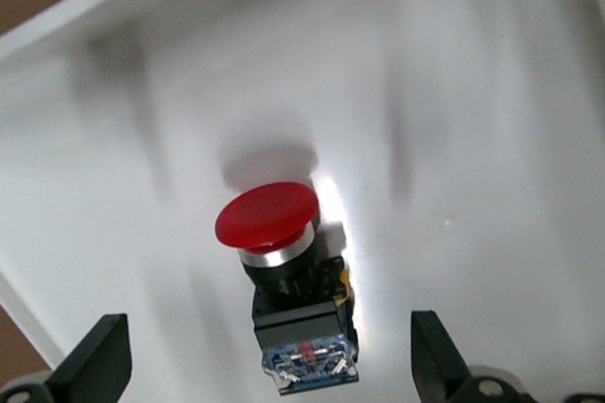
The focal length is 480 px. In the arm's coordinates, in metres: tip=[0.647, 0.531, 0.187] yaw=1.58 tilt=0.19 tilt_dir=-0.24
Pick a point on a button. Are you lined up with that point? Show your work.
Button: pixel (280, 281)
Spot straight below the gripper: (273, 297)
Gap right in the picture ≈ 0.003 m
Gap up in the picture ≈ 0.009 m
Picture right, in the arm's axes = (cos(yaw), sin(yaw)) = (cos(1.58), sin(1.58)) = (-0.009, 1.000)
Picture up, in the arm's axes = (-sin(yaw), cos(yaw)) = (-1.000, -0.009)
Move = gap right * picture right + gap up * picture up = 0.003 * (-0.009, 1.000) + 0.009 * (-1.000, -0.009) = (-0.009, 0.003) m
Goal = tip + move = (0.647, 0.531) + (-0.009, 0.003) = (0.638, 0.534) m
Distance to move = sqrt((-0.009)^2 + 0.003^2) = 0.009 m
Lined up (within 0.02 m)? 0.009 < 0.02, so yes
